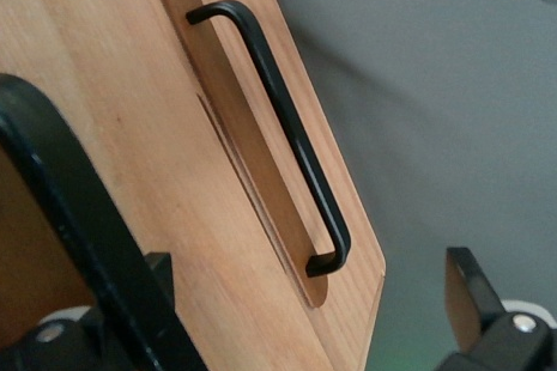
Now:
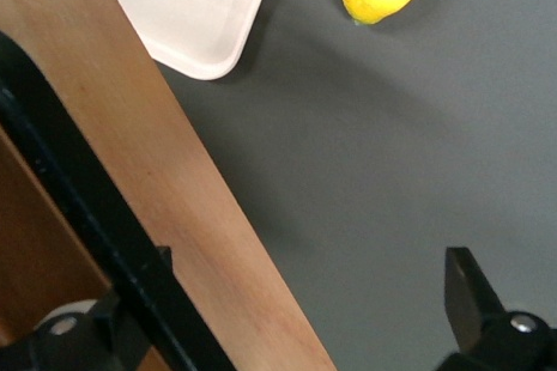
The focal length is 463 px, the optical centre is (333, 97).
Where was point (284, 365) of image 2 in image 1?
out of view
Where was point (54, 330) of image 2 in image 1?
on the gripper
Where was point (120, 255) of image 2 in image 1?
on the gripper
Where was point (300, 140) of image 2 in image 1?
out of view
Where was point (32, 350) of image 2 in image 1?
on the gripper
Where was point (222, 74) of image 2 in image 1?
out of view
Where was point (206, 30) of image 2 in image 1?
out of view
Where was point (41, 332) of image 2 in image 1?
on the gripper
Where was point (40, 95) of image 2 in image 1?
on the gripper
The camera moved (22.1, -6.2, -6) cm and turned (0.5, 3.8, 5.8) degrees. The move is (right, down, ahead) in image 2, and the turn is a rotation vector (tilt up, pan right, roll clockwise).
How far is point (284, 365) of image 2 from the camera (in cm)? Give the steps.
In image 1: out of view, so can't triangulate
Depth ≈ 19.3 cm
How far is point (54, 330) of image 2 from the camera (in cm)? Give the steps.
In image 1: it moves with the camera, so can't triangulate
Depth ≈ 9.7 cm
